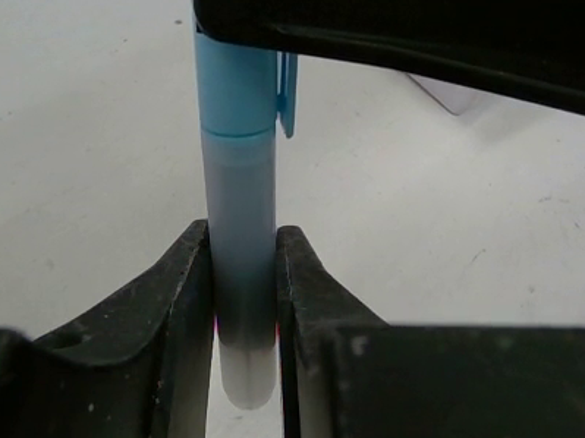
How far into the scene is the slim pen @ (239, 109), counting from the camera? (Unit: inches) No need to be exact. About 4 inches
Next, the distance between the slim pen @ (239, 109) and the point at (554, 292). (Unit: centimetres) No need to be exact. About 46 centimetres
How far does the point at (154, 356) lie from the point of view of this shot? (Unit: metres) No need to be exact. About 0.07 metres
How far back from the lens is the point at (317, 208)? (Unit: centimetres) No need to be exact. About 45 centimetres
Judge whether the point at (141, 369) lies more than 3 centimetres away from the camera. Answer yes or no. Yes
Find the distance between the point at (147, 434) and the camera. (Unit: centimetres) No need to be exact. About 6 centimetres
